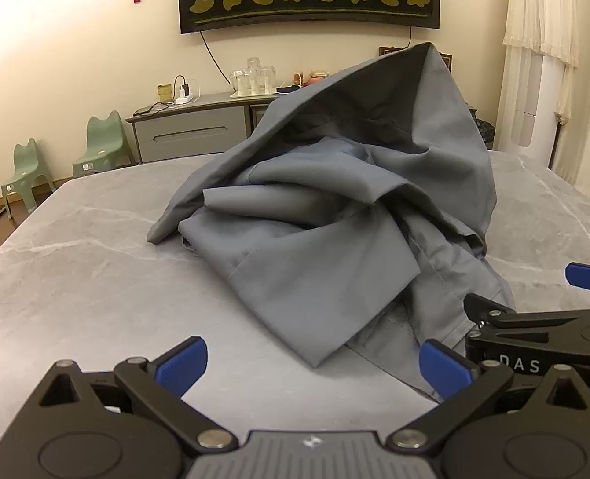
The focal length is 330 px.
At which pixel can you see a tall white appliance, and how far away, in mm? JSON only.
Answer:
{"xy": [536, 100], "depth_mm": 1370}

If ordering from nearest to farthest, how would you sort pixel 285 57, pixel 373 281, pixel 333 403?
pixel 333 403, pixel 373 281, pixel 285 57

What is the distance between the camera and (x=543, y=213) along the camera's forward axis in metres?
0.493

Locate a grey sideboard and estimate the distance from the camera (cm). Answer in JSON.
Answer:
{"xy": [192, 130], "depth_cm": 156.3}

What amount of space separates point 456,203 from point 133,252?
442 millimetres

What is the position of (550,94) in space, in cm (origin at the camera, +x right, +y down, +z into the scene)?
(143.2, -88.1, 132.2)

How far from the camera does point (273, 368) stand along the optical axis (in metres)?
0.267

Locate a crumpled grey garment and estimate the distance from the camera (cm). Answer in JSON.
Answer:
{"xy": [320, 240], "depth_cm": 29.9}

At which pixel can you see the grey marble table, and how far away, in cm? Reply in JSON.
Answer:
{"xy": [91, 276], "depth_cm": 40.4}

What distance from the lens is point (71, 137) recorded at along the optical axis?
72.07 inches

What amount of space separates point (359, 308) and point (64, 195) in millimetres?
788

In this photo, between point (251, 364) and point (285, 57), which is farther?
point (285, 57)

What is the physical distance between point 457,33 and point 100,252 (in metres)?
2.161

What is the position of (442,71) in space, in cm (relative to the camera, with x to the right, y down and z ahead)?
(20.2, -24.3, 38.8)

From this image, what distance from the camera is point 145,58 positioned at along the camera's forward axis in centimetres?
161.3

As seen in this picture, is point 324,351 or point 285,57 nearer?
point 324,351

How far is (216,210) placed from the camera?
1.157ft

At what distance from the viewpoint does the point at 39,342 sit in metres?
0.300

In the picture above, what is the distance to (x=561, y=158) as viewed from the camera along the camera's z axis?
1.537m

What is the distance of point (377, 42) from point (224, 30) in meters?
0.882

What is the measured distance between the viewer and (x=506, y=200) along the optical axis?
1.748 feet
